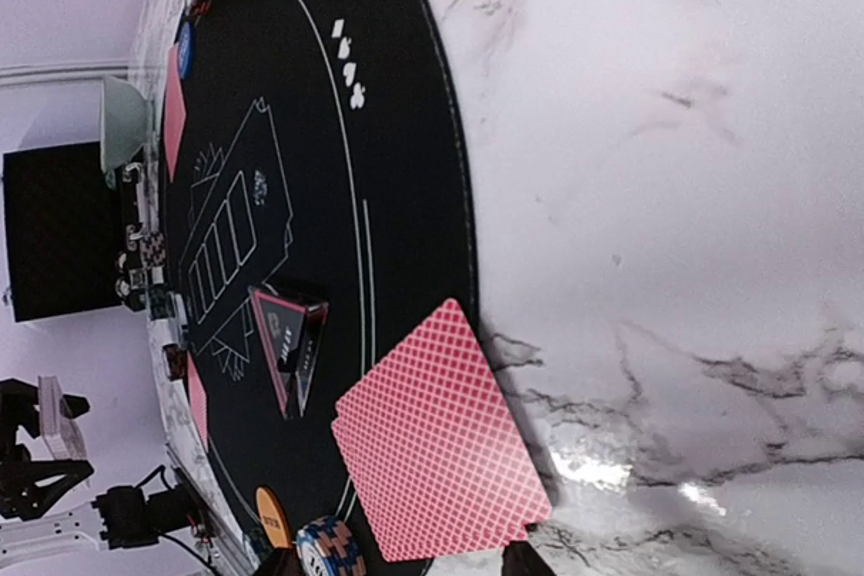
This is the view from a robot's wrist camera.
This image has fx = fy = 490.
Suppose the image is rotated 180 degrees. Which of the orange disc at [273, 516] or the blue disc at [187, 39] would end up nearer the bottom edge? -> The blue disc
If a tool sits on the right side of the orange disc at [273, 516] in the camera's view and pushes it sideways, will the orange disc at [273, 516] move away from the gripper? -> Yes
